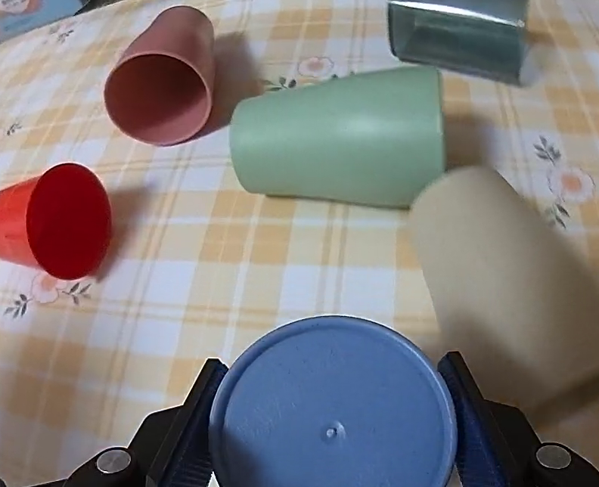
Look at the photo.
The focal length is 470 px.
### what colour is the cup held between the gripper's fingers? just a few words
it's blue

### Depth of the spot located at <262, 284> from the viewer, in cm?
approx. 23.9 centimetres

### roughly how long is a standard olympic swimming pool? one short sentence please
an olympic pool is 50 metres long.

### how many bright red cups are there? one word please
one

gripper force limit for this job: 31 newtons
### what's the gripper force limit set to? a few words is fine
31 newtons

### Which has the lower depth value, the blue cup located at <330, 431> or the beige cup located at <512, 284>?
the blue cup

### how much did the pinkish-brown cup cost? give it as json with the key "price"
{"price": "can't tell from the photo"}

